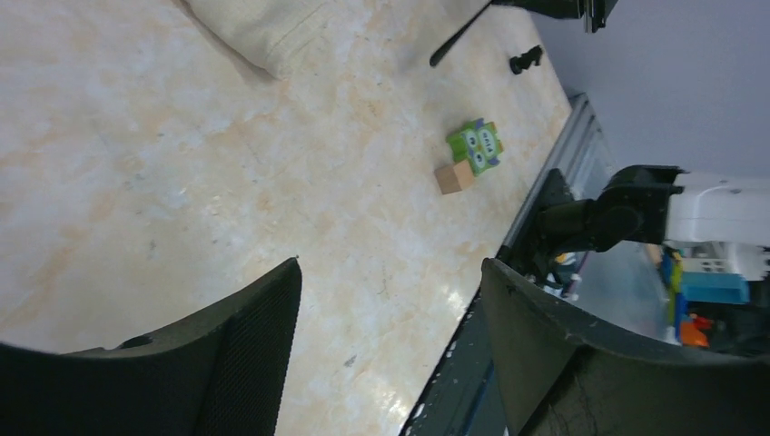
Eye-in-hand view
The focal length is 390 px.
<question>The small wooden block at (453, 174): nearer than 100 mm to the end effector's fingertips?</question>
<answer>no</answer>
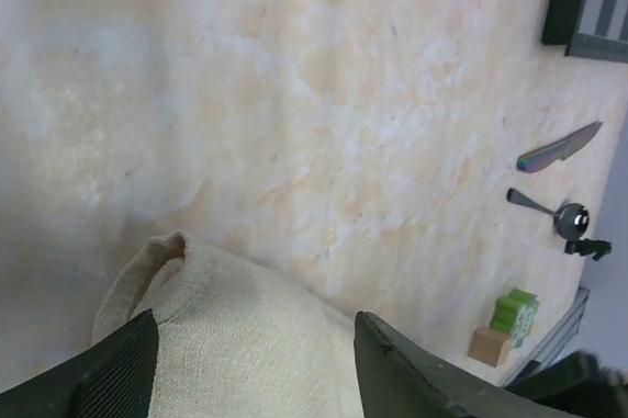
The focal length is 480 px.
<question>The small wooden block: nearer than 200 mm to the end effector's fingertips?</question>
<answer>no</answer>
